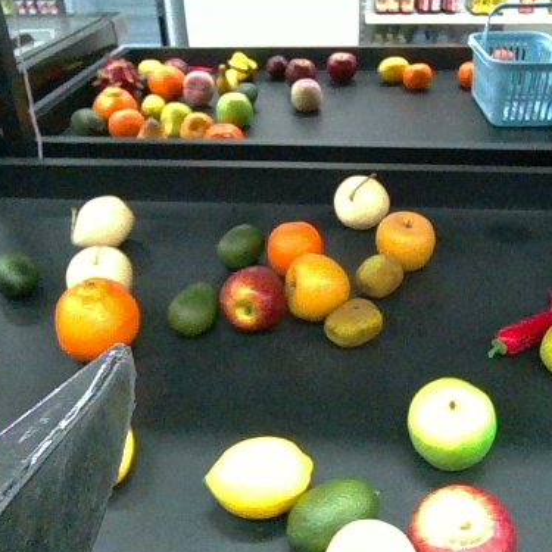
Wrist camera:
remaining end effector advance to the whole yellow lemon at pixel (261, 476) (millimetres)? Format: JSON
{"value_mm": 256}
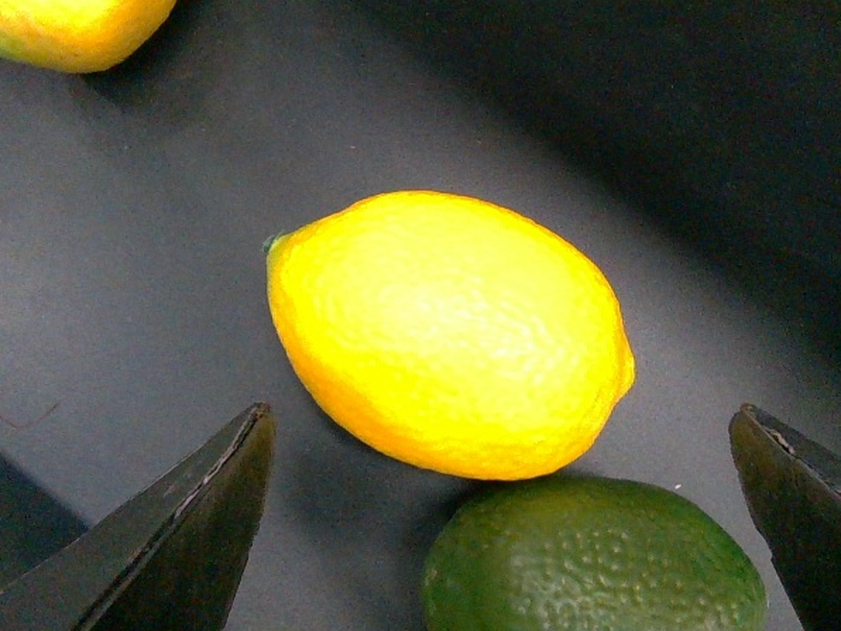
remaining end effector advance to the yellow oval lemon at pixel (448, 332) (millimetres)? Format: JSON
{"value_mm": 21}
